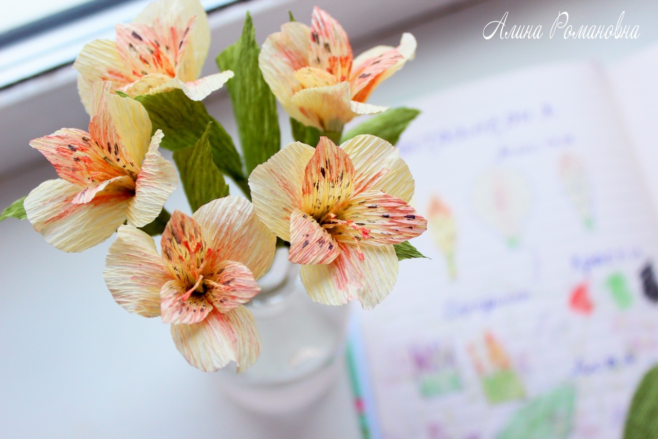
Question: open gripper how much for the alstroemeria flower at (x=340, y=214)?
Answer: Best guess: 2.3 inches.

Question: How far is the green leaf tip at (x=251, y=100) to the alstroemeria flower at (x=340, y=214)?
Answer: Just about 3.0 inches.

Question: The alstroemeria flower at (x=340, y=214) is how far from the camera?
Answer: I'd say 9.4 inches.

